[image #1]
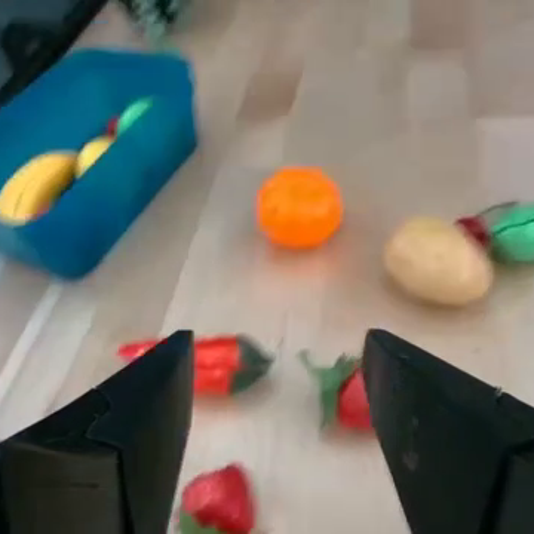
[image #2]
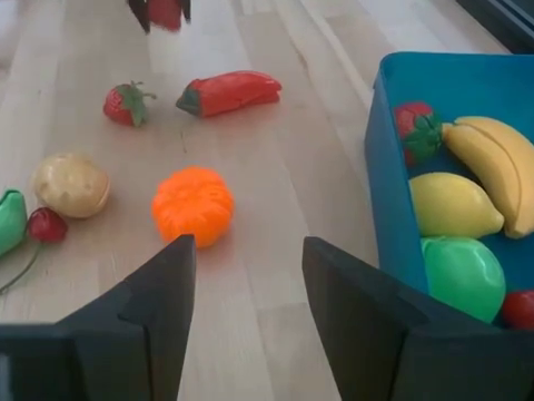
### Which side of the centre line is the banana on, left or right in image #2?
right

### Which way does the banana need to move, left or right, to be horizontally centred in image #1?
right

